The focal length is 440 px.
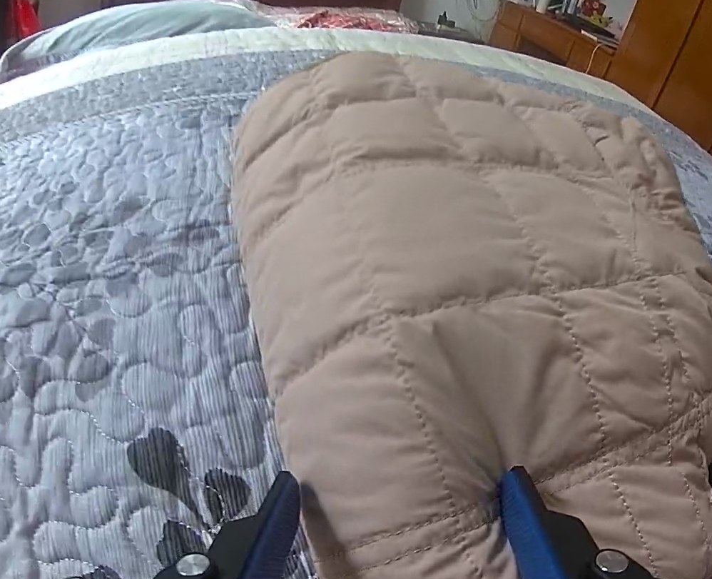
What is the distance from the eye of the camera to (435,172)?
15.9 centimetres

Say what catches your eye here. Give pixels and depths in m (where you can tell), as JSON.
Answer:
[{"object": "tan quilted jacket", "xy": [470, 280], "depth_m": 0.128}, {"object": "pillows", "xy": [134, 30]}]

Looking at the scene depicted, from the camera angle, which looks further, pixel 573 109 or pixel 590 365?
pixel 573 109

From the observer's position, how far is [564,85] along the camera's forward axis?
1.991ft

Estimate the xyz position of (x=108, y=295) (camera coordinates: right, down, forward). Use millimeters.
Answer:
(-126, -2, 199)

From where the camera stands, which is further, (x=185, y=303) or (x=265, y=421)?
(x=185, y=303)

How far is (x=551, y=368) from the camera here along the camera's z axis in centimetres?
11.7

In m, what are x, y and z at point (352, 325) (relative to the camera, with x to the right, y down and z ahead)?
(-0.001, 0.010, 0.125)

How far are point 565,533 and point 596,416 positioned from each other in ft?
0.163

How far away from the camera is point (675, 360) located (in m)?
0.124

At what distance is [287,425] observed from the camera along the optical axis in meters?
0.129

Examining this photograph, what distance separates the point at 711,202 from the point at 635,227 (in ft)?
1.406

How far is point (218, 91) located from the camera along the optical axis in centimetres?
39.0

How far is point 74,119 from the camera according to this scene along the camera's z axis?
35.2cm

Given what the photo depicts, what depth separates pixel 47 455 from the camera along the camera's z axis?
0.139 meters

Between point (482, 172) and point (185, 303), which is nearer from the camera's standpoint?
point (482, 172)

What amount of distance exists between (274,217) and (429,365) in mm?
93

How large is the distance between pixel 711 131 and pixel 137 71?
1.860 meters
